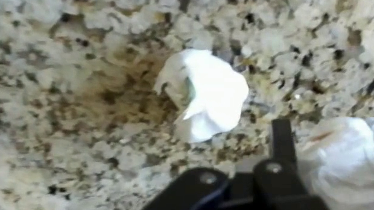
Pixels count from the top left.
What distance separates the spot at pixel (84, 201) from the spot at pixel (146, 20) in inches? Roughly is fine. Leave out the unit.
5
distance from the spot at pixel (272, 113) to the spot at pixel (188, 27) in inches? Roughly is fine. Leave out the unit.
3
Can you estimate how far the spot at pixel (139, 150) is from the spot at pixel (88, 101) in inches? Roughly is fine. Leave out the unit.
2
Quick one: depth of the spot at pixel (88, 101) in inches? Roughly is fine. Leave out the unit.
11
camera to the spot at pixel (92, 36) distance pls
(Unit: inches) Roughly is fine. Leave out the unit.
10
